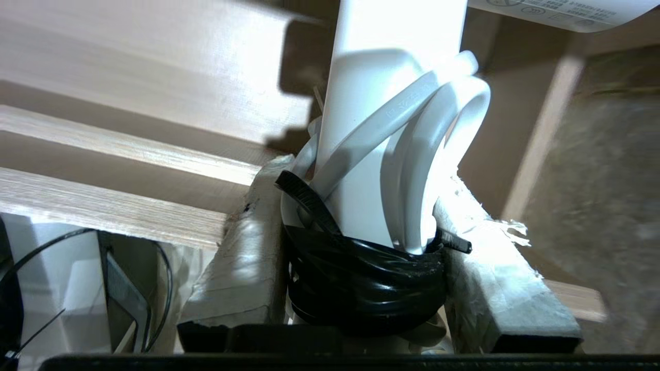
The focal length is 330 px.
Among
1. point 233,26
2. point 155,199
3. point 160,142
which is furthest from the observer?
point 233,26

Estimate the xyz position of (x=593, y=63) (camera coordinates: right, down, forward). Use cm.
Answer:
(30.7, -14.3, 38.3)

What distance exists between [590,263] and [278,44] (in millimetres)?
399

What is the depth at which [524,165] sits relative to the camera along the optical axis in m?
0.301

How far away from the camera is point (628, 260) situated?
306 millimetres

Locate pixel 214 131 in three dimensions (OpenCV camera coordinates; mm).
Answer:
(-128, -59, 365)

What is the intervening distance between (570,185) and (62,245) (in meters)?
0.616

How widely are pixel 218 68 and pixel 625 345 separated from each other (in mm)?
469

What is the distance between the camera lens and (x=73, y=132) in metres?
0.250

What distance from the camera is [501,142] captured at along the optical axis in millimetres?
338

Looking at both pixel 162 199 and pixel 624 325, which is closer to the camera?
pixel 162 199

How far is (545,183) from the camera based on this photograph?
0.422 metres

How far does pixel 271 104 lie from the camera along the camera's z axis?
36.5cm

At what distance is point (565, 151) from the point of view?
0.401m

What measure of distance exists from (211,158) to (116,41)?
0.179m

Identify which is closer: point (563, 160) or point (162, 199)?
point (162, 199)

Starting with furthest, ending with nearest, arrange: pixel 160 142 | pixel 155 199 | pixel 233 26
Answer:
pixel 233 26
pixel 160 142
pixel 155 199

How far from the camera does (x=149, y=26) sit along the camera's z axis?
328 mm

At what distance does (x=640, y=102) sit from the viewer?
32.6cm

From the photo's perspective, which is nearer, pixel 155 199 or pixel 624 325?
pixel 155 199

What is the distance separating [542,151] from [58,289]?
56.9 centimetres

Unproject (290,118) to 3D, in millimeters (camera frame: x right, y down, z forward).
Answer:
(-45, -75, 372)

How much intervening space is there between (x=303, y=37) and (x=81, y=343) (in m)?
0.480
